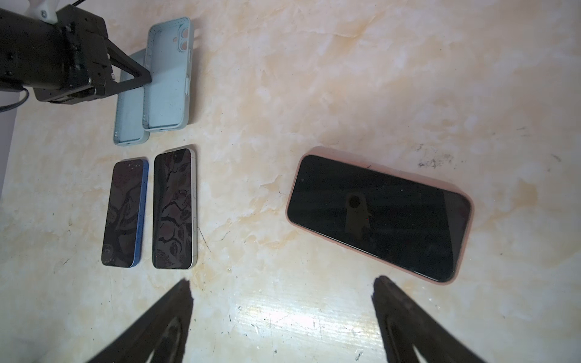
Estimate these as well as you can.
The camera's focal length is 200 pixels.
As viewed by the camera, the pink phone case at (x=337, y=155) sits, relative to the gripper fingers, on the right.
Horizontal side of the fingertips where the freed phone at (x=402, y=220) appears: right
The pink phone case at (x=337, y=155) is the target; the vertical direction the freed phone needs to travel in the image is up.
